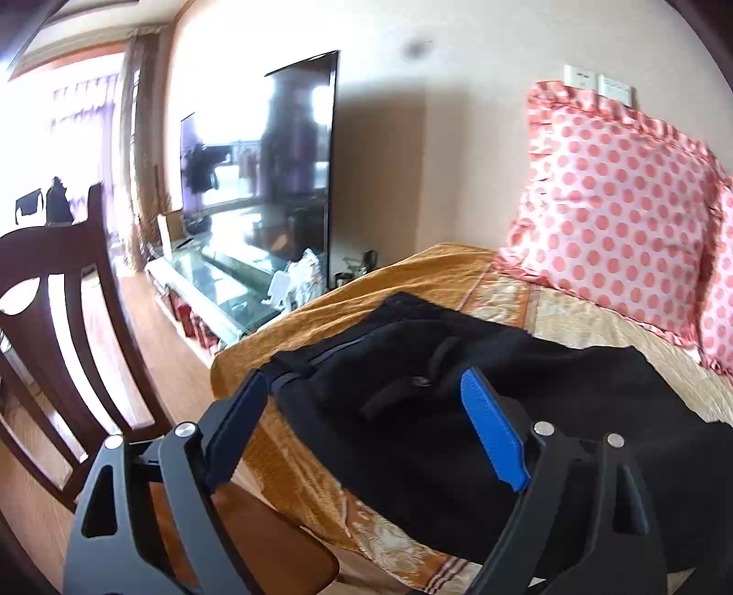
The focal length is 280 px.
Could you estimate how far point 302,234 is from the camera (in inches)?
32.06

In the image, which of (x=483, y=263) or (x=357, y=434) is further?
(x=483, y=263)

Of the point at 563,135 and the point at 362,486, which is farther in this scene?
the point at 563,135

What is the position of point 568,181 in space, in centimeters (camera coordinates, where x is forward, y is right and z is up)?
(40.7, 39.6, 23.1)

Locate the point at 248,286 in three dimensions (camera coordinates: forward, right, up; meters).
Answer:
(1.052, -0.463, 0.052)

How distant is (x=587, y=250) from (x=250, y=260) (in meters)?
1.11

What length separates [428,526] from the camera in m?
0.12

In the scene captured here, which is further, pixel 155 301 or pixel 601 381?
pixel 155 301

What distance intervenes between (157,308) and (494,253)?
2.09m

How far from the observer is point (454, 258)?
53.9 centimetres

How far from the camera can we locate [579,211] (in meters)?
0.40

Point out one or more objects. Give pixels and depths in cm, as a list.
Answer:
- black pants (435, 427): 17.8 cm

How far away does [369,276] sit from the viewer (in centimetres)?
43.5

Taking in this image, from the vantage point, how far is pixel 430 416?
188 millimetres

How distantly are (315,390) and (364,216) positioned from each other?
0.73 m

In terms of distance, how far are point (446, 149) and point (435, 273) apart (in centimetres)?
37.5

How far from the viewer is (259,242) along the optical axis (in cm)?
98.8

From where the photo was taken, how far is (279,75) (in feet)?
2.08
